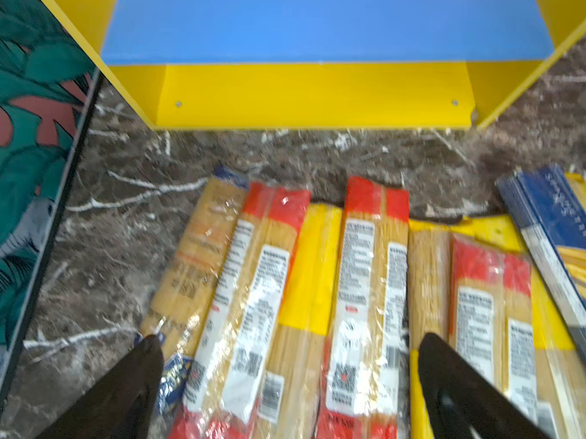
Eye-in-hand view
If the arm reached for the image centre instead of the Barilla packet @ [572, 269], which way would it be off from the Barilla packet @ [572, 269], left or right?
left
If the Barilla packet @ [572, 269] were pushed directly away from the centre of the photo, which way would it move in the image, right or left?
right
